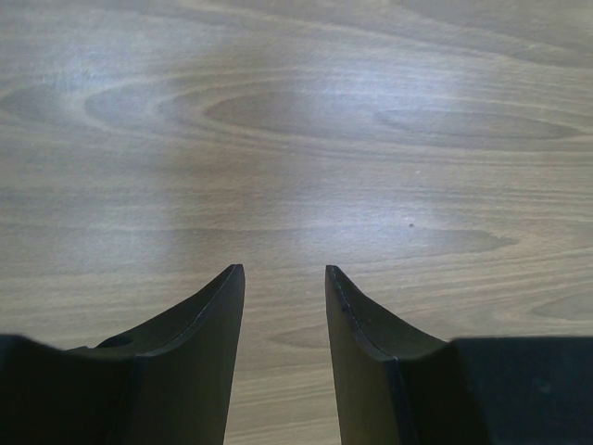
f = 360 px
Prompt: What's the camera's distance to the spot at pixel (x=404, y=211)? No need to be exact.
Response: 24 cm

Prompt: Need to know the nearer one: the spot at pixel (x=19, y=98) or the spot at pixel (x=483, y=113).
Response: the spot at pixel (x=19, y=98)

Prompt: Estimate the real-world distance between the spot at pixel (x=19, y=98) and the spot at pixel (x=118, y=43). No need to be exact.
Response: 5 cm

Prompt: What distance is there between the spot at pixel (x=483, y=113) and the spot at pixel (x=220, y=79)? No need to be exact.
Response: 16 cm

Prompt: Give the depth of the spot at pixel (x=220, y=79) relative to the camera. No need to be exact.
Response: 18 cm

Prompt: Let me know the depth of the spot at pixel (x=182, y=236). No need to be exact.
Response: 21 cm

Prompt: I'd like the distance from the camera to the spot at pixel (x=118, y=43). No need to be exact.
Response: 17 cm

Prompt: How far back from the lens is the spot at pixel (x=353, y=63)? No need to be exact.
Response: 20 cm

